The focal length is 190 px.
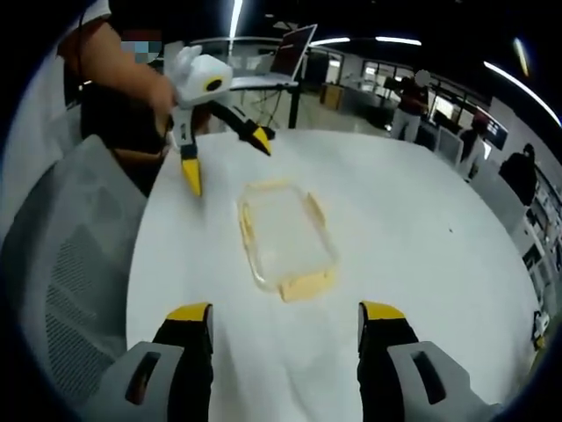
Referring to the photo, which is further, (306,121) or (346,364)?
(306,121)

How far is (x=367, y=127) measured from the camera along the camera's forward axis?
143.46 inches

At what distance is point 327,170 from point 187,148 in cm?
28.5

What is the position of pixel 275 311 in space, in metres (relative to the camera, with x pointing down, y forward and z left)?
(0.100, 0.176, 0.008)

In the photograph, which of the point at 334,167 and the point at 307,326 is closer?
the point at 307,326

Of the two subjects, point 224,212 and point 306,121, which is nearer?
point 224,212

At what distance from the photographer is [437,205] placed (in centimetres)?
36.1

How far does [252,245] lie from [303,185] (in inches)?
6.29

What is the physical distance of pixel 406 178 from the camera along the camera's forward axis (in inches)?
16.90

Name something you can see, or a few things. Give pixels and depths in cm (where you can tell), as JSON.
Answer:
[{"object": "chair", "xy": [70, 255]}, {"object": "laptop", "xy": [294, 53]}, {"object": "table", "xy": [421, 229], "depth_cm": 28.9}]

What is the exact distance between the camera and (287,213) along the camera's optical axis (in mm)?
281

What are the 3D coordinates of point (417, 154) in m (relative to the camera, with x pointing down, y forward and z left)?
(-0.280, 0.650, -0.609)

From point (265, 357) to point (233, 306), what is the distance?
64 millimetres

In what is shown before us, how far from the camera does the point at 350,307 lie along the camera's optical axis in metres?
0.184

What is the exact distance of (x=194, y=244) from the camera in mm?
222

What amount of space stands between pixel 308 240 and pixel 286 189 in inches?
4.46

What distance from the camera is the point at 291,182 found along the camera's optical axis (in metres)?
0.341

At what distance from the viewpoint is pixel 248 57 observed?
139.26 inches
